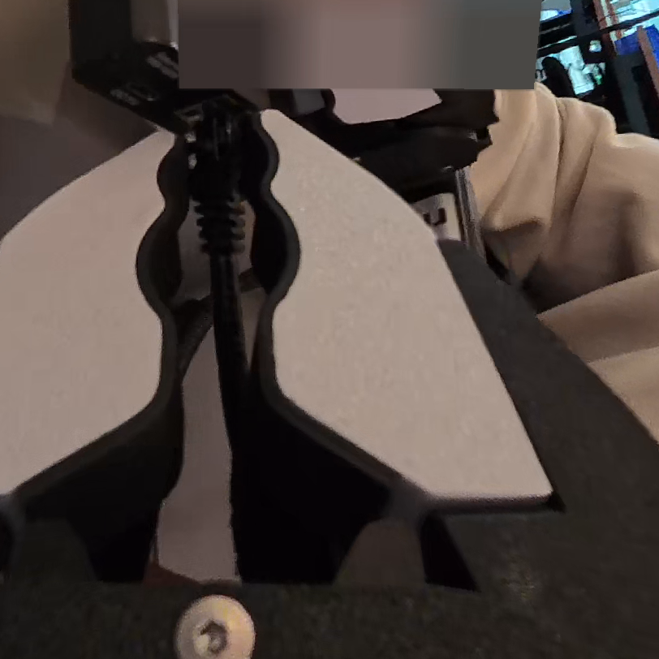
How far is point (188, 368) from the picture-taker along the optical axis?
22.6cm

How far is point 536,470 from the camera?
0.07 meters

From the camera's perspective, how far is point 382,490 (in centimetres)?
7.0

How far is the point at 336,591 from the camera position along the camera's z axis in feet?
0.19

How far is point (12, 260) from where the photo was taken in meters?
0.09

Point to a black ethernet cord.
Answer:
[219, 215]

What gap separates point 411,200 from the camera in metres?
0.25

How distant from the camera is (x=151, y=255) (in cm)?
9.1

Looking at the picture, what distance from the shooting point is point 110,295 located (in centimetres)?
8.3
